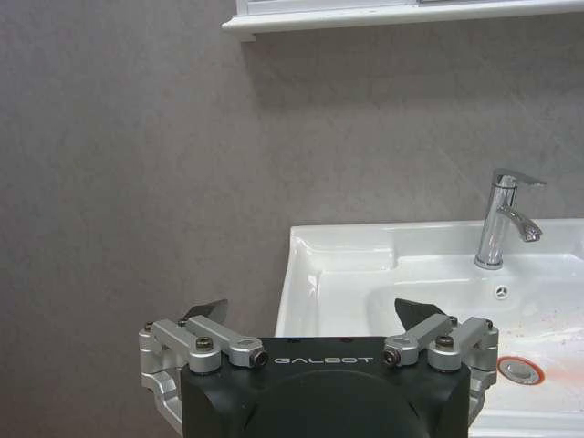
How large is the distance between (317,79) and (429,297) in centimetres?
46.0

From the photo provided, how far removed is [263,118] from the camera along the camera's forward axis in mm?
702

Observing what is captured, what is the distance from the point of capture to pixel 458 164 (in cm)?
70.9

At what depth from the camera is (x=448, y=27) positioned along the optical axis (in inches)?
24.65

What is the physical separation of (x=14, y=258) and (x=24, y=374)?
14.48 inches

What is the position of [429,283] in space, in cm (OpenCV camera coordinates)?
(25.5, 11.2, 67.3)

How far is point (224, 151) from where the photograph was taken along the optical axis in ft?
2.396

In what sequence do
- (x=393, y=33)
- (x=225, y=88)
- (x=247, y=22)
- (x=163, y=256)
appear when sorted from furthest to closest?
(x=163, y=256), (x=225, y=88), (x=393, y=33), (x=247, y=22)

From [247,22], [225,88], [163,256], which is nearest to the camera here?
[247,22]

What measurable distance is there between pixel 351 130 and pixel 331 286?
30.4 centimetres

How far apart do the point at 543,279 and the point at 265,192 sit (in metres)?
0.556

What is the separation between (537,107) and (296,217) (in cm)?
50.5

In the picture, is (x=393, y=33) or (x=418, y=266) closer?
(x=393, y=33)

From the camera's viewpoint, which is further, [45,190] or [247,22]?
[45,190]

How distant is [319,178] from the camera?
737 millimetres

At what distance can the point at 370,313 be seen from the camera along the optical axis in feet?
2.079

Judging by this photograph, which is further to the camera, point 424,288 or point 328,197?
point 328,197

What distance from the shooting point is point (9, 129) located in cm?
74.5

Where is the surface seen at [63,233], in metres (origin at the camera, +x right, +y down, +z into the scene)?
(-0.533, 0.022, 0.823)

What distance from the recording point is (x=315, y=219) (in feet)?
2.526

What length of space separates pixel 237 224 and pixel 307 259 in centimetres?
17.7

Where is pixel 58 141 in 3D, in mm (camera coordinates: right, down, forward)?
(-494, -172, 747)

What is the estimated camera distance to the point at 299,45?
2.136 ft
